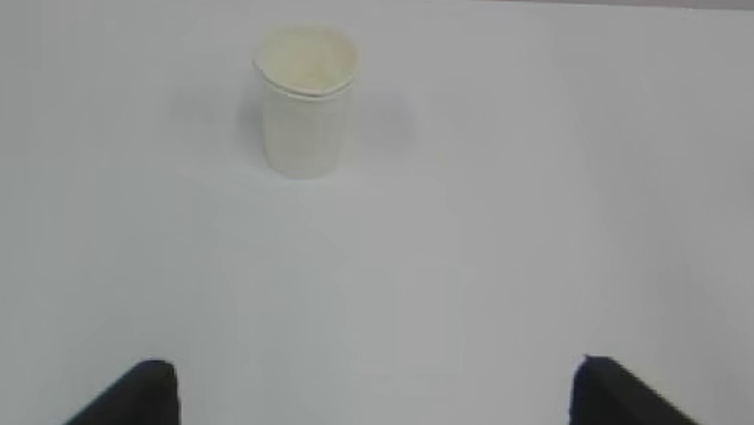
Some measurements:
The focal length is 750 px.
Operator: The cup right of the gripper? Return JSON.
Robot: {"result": false}
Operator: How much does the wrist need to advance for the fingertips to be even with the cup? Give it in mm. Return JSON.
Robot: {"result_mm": 420}
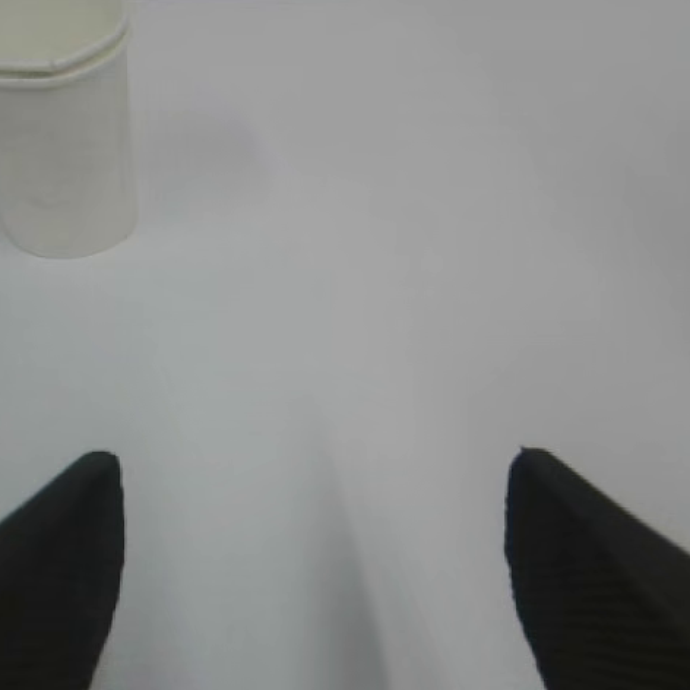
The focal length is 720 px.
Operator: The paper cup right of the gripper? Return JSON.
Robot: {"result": false}
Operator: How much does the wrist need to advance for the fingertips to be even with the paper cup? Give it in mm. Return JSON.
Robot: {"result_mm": 134}
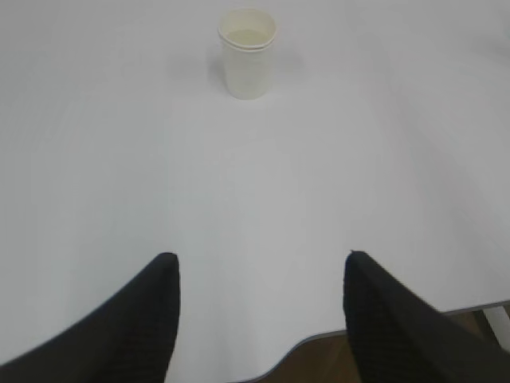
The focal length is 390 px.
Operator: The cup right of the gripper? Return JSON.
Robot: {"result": false}
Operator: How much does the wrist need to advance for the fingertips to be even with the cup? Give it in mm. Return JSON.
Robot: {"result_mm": 418}
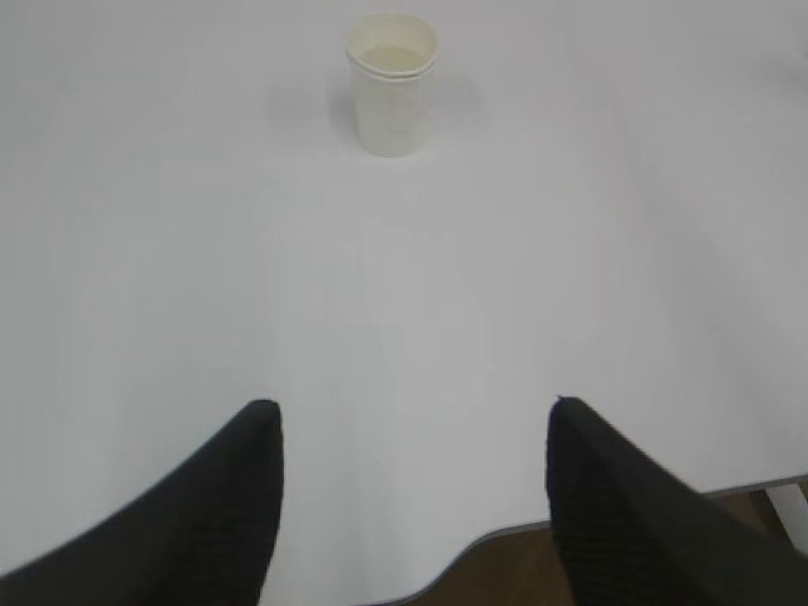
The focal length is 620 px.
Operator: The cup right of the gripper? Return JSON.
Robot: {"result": false}
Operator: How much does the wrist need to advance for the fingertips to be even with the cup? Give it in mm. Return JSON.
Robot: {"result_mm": 419}
